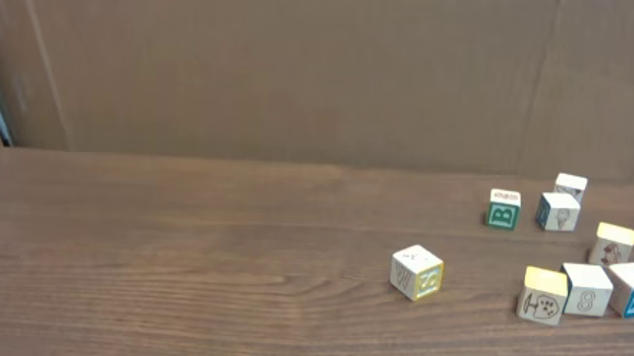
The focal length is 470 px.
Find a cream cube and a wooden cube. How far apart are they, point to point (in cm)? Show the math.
Cream cube: pixel (610, 253), depth ≈ 42.0 cm
Wooden cube: pixel (588, 279), depth ≈ 36.2 cm
Gap across the image ≈ 5.3 cm
Depth gap = 42.0 - 36.2 = 5.8 cm
Total distance = √(gap across the image² + depth gap²) = √(5.3² + 5.8²) = 7.9 cm
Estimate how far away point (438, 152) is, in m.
0.619
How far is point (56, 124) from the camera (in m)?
0.679
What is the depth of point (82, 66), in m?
0.633
